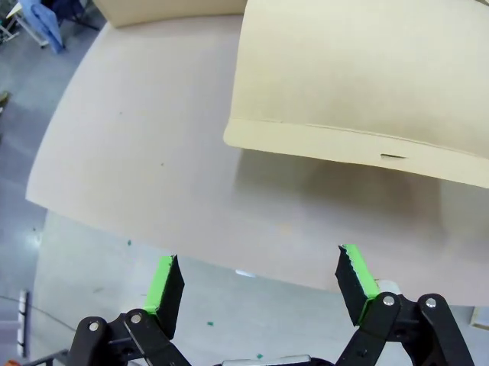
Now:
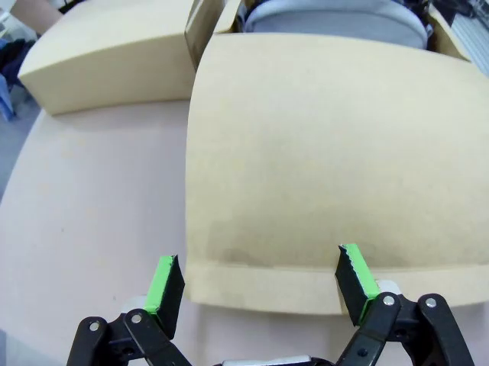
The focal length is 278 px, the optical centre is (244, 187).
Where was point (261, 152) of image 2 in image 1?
[303, 39]
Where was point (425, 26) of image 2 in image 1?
out of view
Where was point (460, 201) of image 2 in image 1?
[466, 99]
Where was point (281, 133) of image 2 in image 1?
[320, 27]
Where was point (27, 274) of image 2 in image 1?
[82, 156]
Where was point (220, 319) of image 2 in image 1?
[255, 187]
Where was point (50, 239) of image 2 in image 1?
[109, 124]
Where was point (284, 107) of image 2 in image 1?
[324, 10]
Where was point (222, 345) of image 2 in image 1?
[253, 210]
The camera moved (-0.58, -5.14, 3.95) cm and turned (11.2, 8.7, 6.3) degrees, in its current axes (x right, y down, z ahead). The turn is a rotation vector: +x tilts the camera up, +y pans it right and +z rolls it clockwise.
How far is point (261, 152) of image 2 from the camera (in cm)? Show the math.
Same point in image 1: (303, 39)
Lens distortion: too large to triangulate
Estimated depth: about 15.6 cm
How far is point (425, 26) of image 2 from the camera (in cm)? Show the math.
Same point in image 1: out of view, so can't triangulate
Estimated depth: about 22.5 cm
